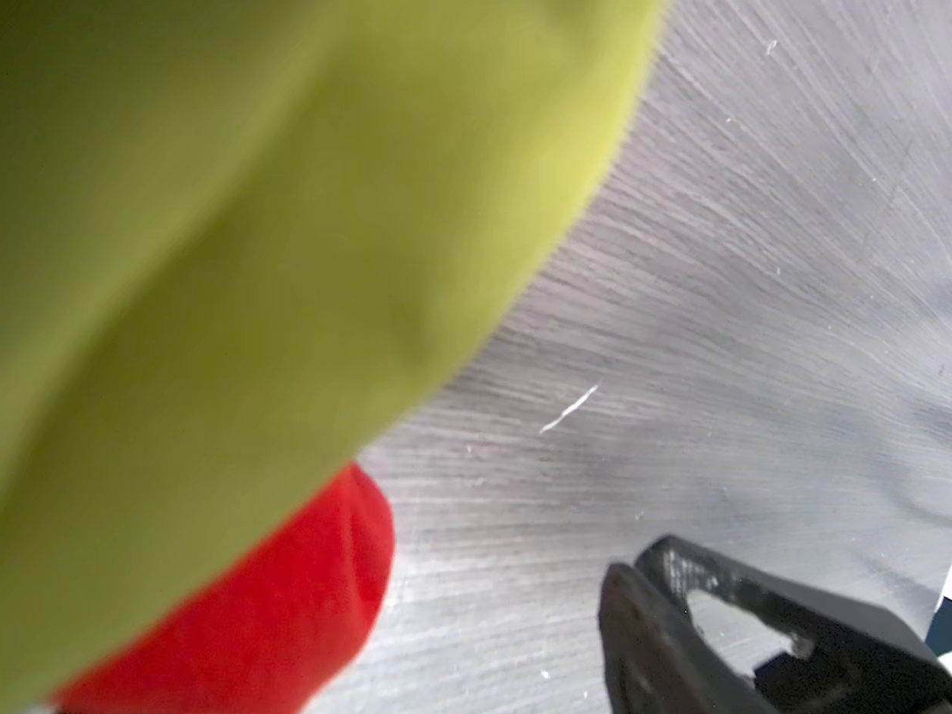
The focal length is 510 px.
**Question:** How far left/right must the TCP travel to sit in line with the red cloth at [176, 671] (mm)?
**Answer:** Left by 35 millimeters.

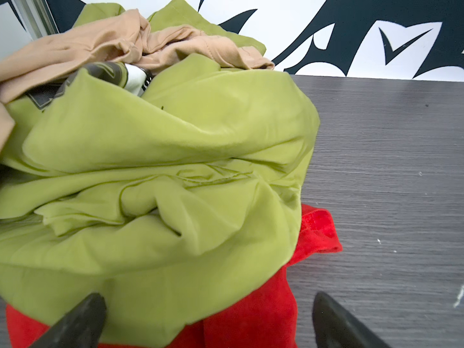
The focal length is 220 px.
**Question:** How far left/right must the TCP travel to sit in line with the red cloth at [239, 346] (mm)?
**Answer:** Right by 21 millimeters.

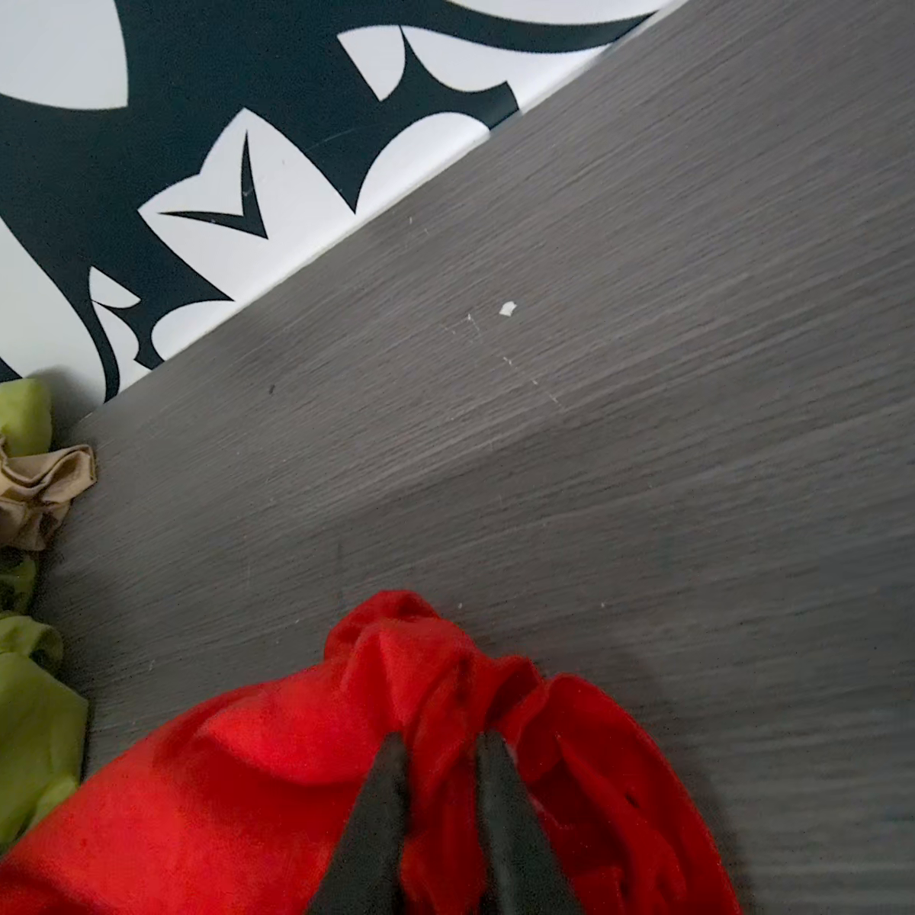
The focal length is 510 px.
**Question:** How far left/right must the TCP travel to sit in line with the beige cloth at [1, 503] (mm)?
**Answer:** Left by 310 millimeters.

